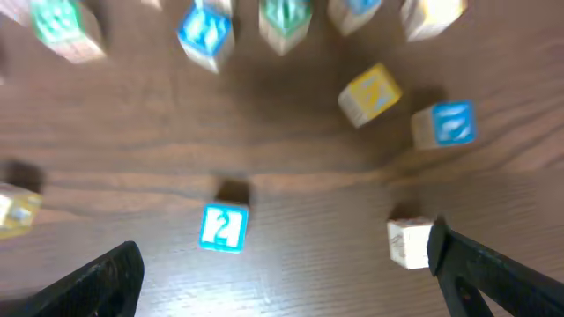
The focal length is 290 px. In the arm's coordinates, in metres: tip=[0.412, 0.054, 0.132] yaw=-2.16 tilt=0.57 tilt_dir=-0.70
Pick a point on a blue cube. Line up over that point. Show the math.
Blue cube: at (223, 226)
Going straight down, the gripper lands at: (267, 223)
Offset right in the image ≈ -0.032 m
Offset up in the image ≈ 0.001 m
Image right, in the arm's axes = (cos(yaw), sin(yaw)) = (cos(-2.16), sin(-2.16)) = (-0.556, -0.831)
Image up, in the arm's axes = (-sin(yaw), cos(yaw)) = (0.831, -0.556)
Move = offset right × image right + offset up × image up = -0.032 × (-0.556, -0.831) + 0.001 × (0.831, -0.556) = (0.019, 0.026) m
Target = tip + move = (0.412, 0.054) + (0.019, 0.026) = (0.431, 0.080) m
Distance to move = √(0.019² + 0.026²) = 0.032 m
Lined up before moving (within 0.02 m)? 0.032 ≥ 0.02, so no
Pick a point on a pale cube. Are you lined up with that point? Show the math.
Pale cube: at (410, 242)
Going straight down, the gripper lands at: (267, 223)
Offset right in the image ≈ 0.103 m
Offset up in the image ≈ -0.012 m
Image right, in the arm's axes = (cos(yaw), sin(yaw)) = (cos(-2.16), sin(-2.16)) = (-0.556, -0.831)
Image up, in the arm's axes = (-sin(yaw), cos(yaw)) = (0.831, -0.556)
Move = offset right × image right + offset up × image up = 0.103 × (-0.556, -0.831) + (-0.012) × (0.831, -0.556) = (-0.067, -0.079) m
Target = tip + move = (0.412, 0.054) + (-0.067, -0.079) = (0.345, -0.025) m
Distance to move = √((-0.067)² + (-0.079)²) = 0.104 m
Lined up (within 0.02 m)? 0.104 ≥ 0.02, so no
